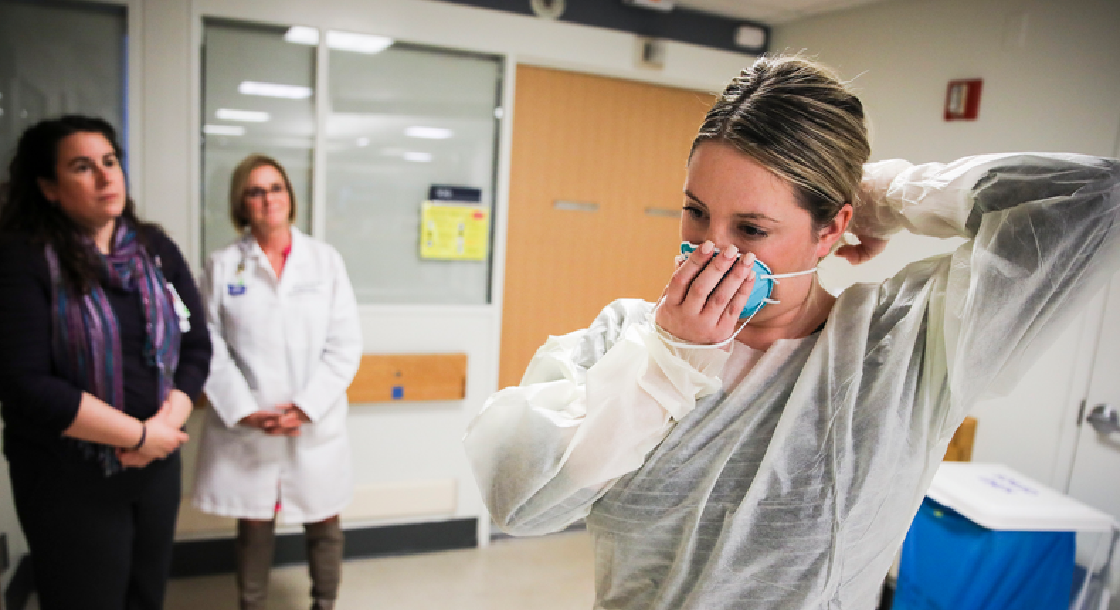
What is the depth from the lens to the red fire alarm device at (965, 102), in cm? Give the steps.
Edge pixels: (963, 79), (963, 120)
Actual size across the line of sight ≈ 15.4 cm
Size in the image = 120 - 79 = 41 px
Focal length ≈ 660 px
Depth = focal length * actual size / size in the image = 660 * 15.4 / 41 = 247.9 cm
